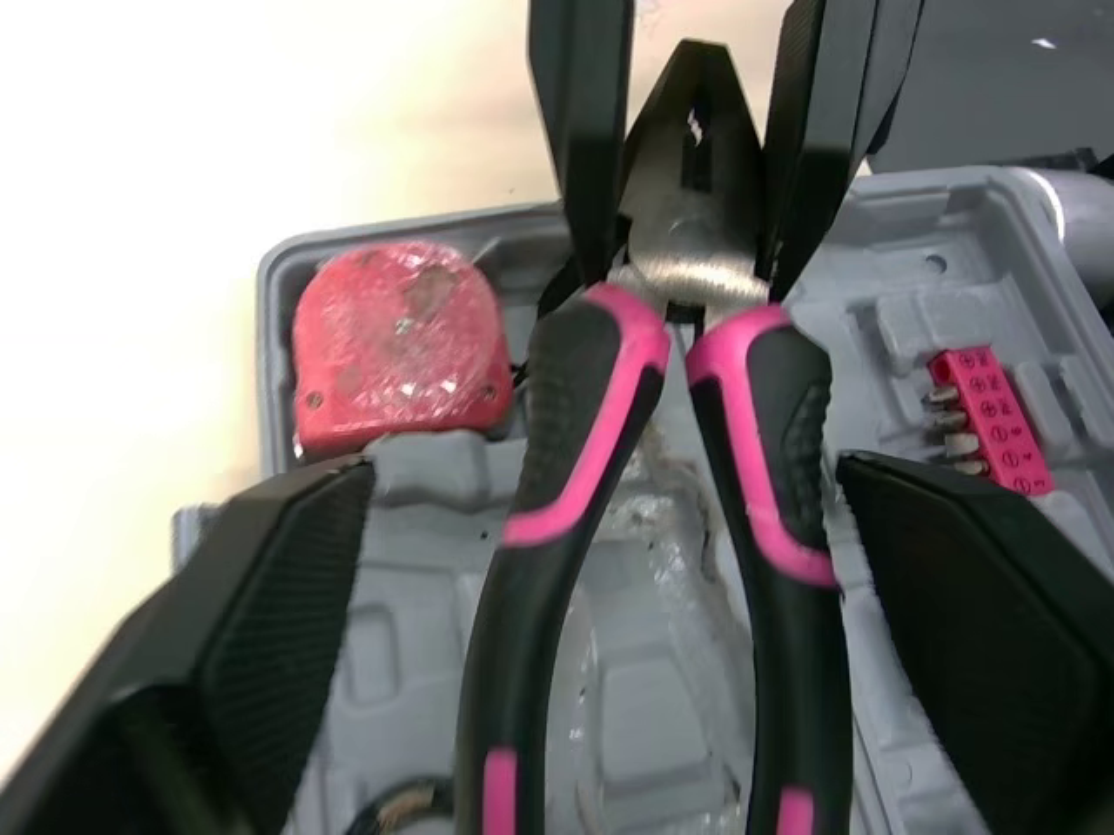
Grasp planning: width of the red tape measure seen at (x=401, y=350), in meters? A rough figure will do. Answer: Approximately 0.06 meters.
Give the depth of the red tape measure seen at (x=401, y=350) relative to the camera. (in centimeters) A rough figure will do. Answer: Around 19 centimeters.
